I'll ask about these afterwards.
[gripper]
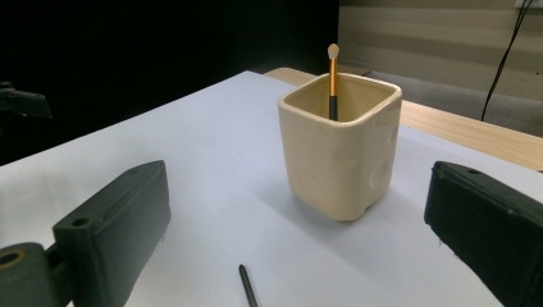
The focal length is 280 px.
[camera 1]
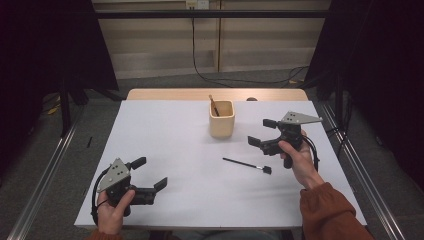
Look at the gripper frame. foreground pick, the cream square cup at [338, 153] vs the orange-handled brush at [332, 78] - the cream square cup
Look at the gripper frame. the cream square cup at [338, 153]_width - 9.7 centimetres
